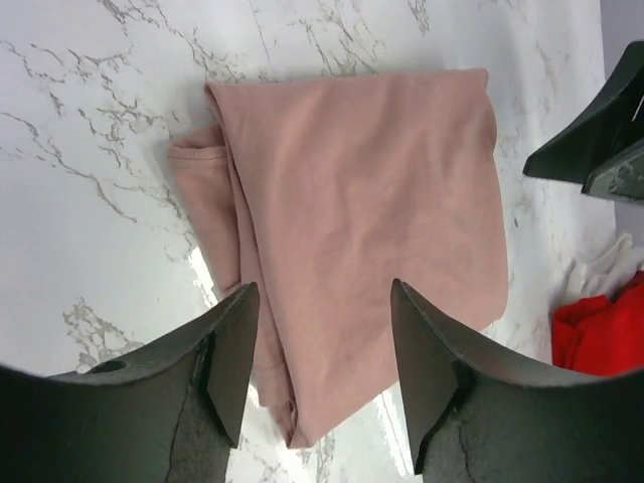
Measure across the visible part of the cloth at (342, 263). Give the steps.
True span ≈ 21.3 cm
Edge pixels: (327, 78), (354, 411)
Apparent span = √((354 − 327)² + (411 − 78)²) = 334 px
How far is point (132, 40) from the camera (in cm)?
19.5
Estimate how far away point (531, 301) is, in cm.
46.5
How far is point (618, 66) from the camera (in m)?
0.272
